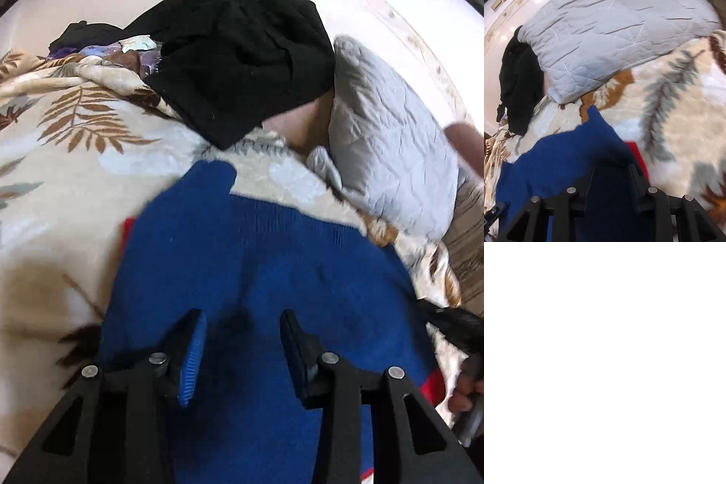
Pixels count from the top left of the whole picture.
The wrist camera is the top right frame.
- Estimate the distance between the camera and point column 542, row 181.
- 168 millimeters or so.
- Depth of the black garment @ column 519, row 84 from the viewer?
- I'd estimate 338 millimeters.
- How far from the camera would you say the blue garment @ column 569, row 153 is?
- Estimated at 163 millimeters.
